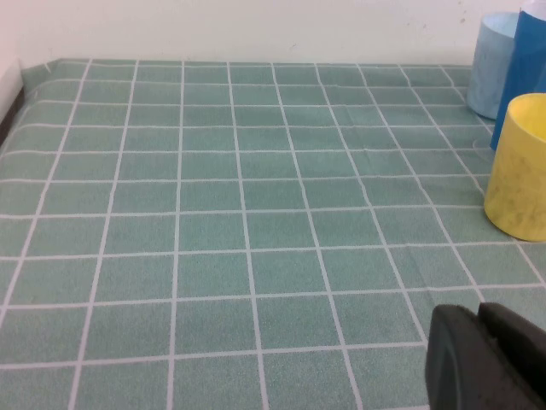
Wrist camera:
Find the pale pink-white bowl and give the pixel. I don't see any pale pink-white bowl in this image.
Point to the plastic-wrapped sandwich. I don't see the plastic-wrapped sandwich anywhere in the frame.
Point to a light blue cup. (490, 67)
